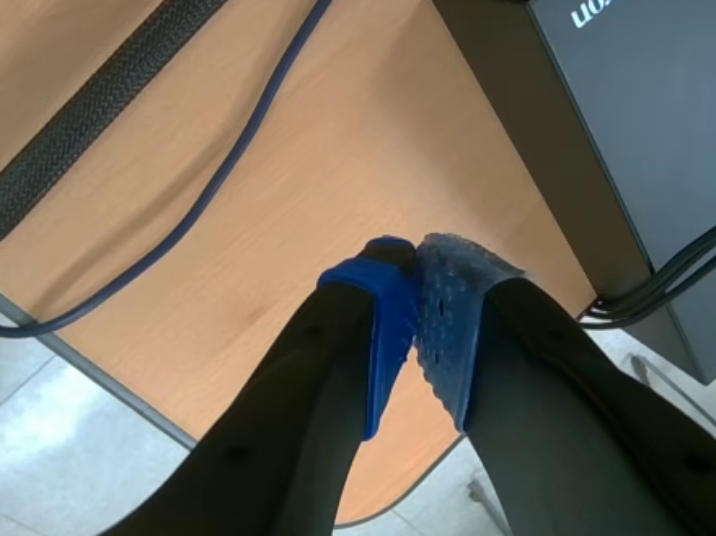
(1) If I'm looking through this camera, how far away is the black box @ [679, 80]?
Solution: 26.5 cm.
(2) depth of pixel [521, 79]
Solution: 27.4 cm.
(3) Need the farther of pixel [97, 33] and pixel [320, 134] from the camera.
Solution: Pixel [320, 134].
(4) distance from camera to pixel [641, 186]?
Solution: 28.3 cm.
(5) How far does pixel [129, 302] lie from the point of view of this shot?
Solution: 30.0 cm.
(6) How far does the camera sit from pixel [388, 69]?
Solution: 29.8 cm.
